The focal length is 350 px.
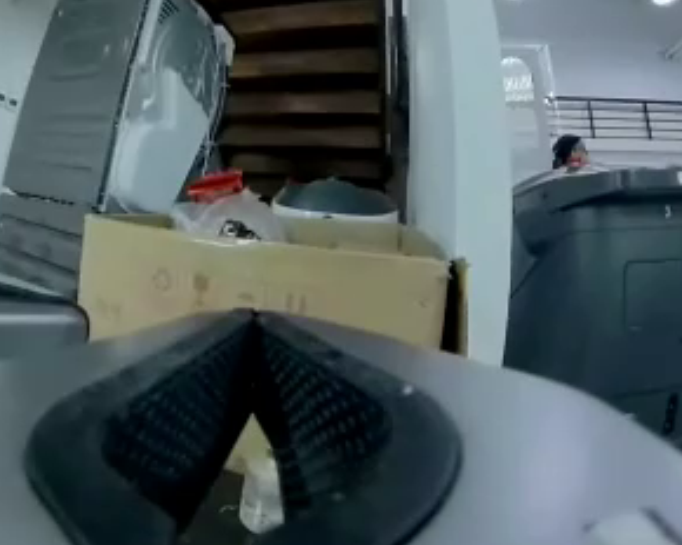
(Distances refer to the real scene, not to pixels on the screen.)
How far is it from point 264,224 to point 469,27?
1.867ft

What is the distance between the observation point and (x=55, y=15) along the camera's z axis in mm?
734

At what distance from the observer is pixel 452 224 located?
62.0 cm

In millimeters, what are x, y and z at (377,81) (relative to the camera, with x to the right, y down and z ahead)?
(240, -1027, 1795)

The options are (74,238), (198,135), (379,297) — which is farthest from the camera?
(198,135)

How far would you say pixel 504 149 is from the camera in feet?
1.906

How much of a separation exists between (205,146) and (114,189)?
428 mm

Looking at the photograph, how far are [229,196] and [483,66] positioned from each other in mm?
553

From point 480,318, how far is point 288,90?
1.861 meters

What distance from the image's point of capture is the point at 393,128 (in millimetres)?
2291

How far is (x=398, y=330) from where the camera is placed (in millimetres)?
420

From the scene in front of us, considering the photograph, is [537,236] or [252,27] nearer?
[537,236]

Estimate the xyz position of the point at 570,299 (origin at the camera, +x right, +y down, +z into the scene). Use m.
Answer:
(0.473, 0.080, 0.741)

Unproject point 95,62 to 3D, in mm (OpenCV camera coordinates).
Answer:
(-690, -558, 724)

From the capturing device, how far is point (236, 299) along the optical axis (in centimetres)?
42.8

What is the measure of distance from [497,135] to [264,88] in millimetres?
1810

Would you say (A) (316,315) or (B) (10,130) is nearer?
(A) (316,315)

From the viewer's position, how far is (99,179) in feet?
2.426

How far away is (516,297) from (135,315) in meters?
0.783

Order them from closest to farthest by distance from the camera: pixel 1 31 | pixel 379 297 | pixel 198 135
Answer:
1. pixel 379 297
2. pixel 198 135
3. pixel 1 31

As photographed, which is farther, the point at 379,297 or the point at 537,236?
the point at 537,236

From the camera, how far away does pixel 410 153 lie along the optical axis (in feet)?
7.342

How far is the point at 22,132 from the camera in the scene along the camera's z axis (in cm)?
77.2
